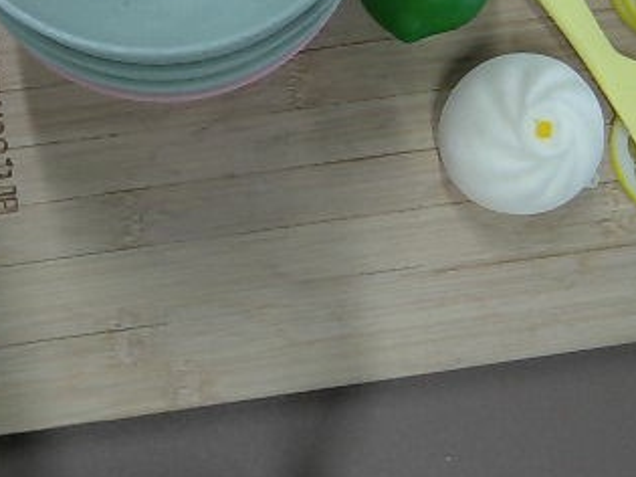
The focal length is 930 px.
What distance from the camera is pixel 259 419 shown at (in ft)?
1.207

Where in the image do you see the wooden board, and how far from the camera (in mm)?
[364, 156], 362 mm

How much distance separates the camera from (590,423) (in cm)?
38.3

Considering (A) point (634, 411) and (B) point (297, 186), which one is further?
(A) point (634, 411)

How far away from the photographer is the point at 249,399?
35.8 centimetres

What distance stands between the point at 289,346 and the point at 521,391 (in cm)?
9.3

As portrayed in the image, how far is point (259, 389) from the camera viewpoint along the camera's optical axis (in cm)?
35.9

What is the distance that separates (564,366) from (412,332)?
0.206 ft

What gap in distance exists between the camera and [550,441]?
381 millimetres

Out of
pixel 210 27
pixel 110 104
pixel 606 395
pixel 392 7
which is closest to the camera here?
pixel 210 27

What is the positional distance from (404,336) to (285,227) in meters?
0.062

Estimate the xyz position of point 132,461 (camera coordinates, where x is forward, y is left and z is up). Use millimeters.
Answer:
(362, 72, -87)

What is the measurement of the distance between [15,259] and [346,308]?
0.420ft

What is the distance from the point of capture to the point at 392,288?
365 mm

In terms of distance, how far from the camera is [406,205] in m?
0.365

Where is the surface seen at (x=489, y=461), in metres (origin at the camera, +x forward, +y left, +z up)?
(0.379, -0.066, -0.086)

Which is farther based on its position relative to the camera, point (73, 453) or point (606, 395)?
point (606, 395)

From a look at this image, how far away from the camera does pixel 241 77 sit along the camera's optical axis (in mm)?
279
